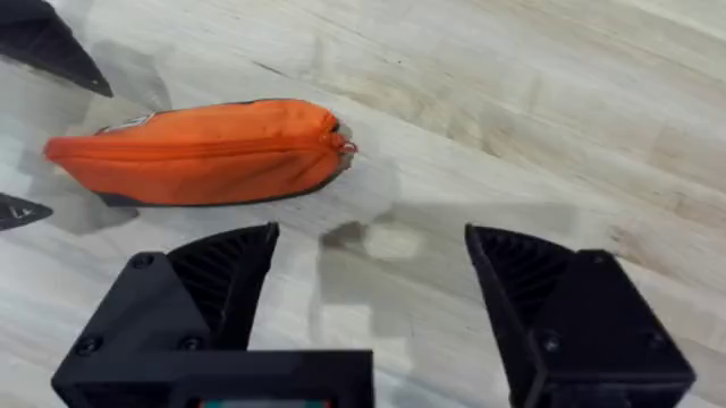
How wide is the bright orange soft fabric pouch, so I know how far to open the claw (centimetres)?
7.7
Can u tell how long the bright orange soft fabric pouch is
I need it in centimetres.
21.9
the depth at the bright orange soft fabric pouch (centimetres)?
32.1
